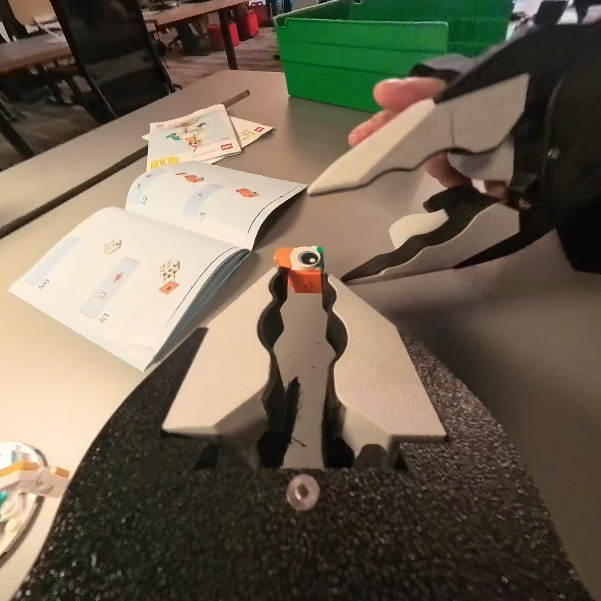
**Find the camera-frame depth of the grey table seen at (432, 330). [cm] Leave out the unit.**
18.5

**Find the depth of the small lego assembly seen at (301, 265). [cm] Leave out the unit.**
14.3

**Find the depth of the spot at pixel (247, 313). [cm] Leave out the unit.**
10.2

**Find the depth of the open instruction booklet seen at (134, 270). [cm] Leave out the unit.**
22.6

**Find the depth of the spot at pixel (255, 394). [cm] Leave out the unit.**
7.1

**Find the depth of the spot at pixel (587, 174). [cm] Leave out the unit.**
14.0

